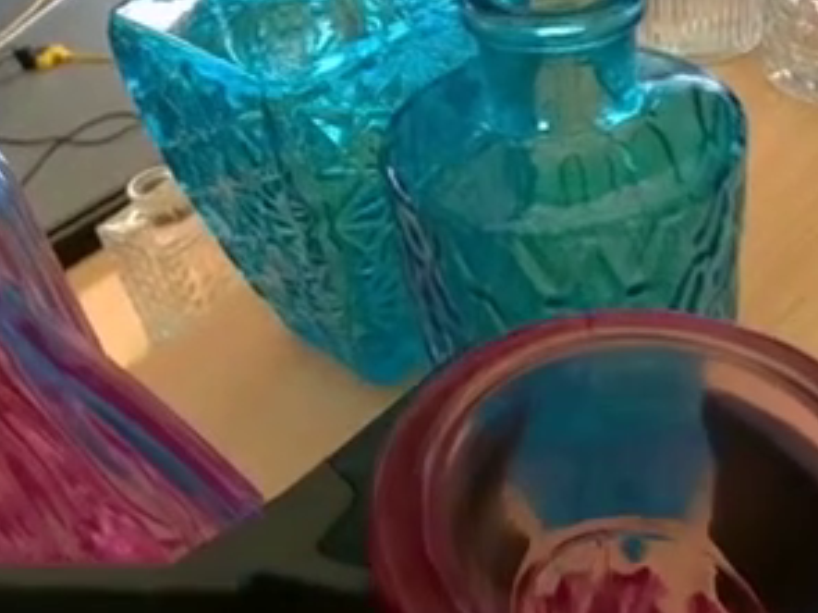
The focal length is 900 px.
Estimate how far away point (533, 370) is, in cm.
7.6
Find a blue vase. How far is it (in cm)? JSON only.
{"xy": [567, 153], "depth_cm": 14.3}
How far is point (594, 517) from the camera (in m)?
0.076
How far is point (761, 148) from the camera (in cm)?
28.8
